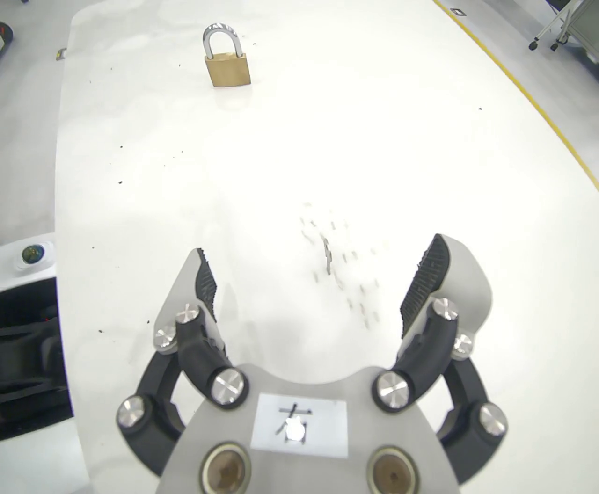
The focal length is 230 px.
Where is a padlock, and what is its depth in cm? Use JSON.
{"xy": [227, 65], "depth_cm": 24.1}
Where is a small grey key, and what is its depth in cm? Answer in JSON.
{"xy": [329, 260], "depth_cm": 19.1}
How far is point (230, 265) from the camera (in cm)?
18.8
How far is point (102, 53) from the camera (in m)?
0.28
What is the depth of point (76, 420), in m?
0.15
